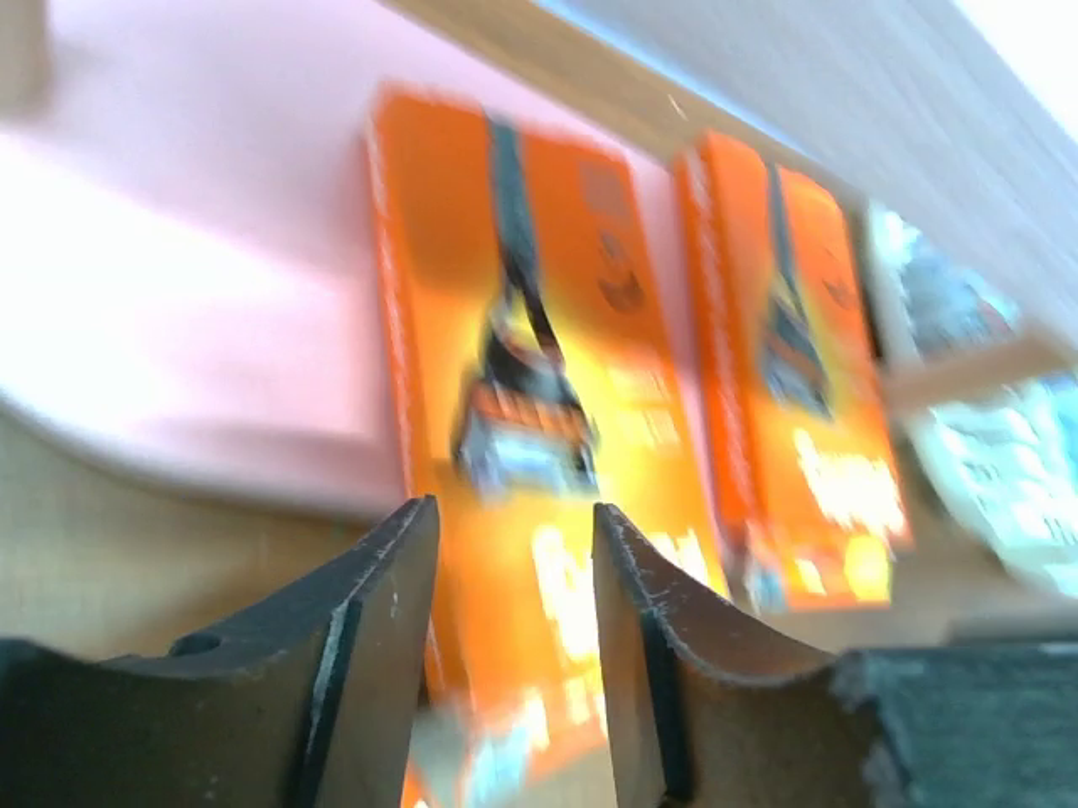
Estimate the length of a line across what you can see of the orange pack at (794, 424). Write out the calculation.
Actual size ≈ 20.9 cm
Opposite edges: (738, 142), (831, 606)
Apparent size = √((831 − 738)² + (606 − 142)²) = 473 px
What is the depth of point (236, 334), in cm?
17.2
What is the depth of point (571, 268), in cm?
21.9
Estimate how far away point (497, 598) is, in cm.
16.9
